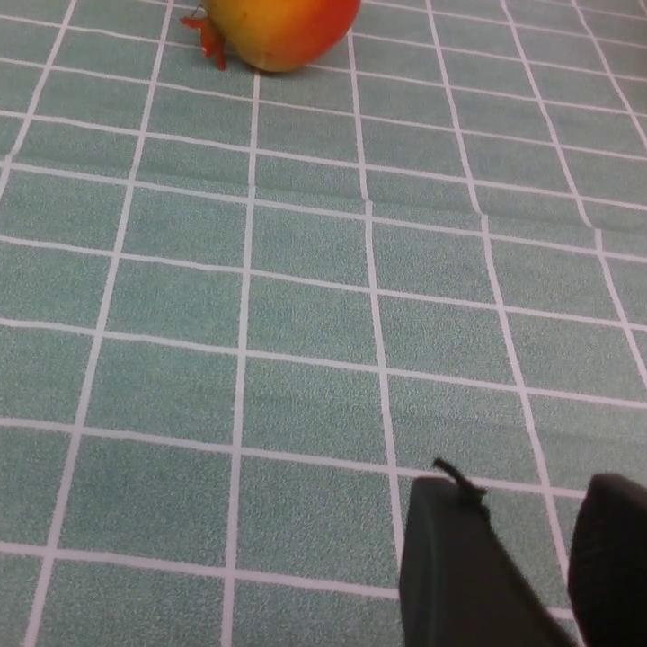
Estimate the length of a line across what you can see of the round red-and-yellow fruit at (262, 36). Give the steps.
Real size ≈ 7.0 cm
Endpoints: (199, 36), (344, 36)
Size in pixels = 344 - 199 = 145 px
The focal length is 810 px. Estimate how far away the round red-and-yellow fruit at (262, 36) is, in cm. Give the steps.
Distance = focal length · real size / size in pixels = 810 · 7.0 / 145 = 39.1 cm
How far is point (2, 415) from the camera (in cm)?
24.5
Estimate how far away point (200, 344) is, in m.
0.275
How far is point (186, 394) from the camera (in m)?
0.260
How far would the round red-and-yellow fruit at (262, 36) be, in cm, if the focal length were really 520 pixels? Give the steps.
Distance = focal length · real size / size in pixels = 520 · 7.0 / 145 = 25.1 cm
